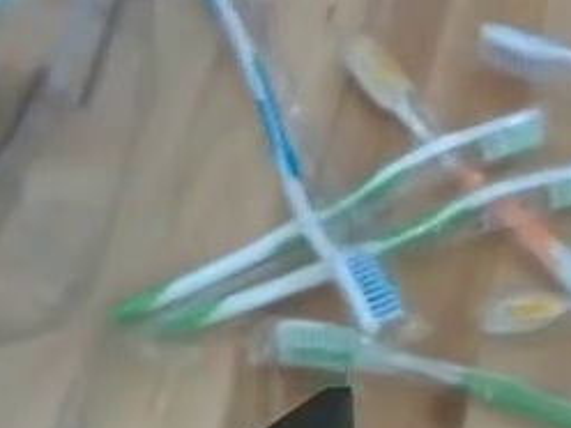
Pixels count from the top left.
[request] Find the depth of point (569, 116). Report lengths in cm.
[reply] approximately 31.7 centimetres
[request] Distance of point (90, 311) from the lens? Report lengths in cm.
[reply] approximately 27.2 centimetres
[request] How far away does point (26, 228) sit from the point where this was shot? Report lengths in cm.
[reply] approximately 28.7 centimetres
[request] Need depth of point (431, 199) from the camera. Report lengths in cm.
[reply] approximately 29.2 centimetres
